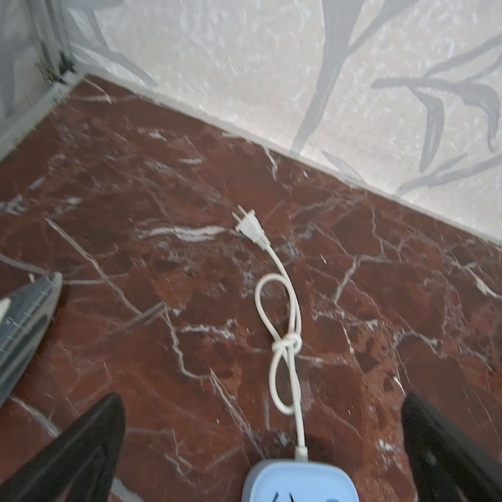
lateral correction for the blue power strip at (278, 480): Right.
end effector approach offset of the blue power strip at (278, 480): 62 mm.
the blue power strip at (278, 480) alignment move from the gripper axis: Right by 15 mm, down by 170 mm.
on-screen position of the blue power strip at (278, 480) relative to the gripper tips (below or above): Below.
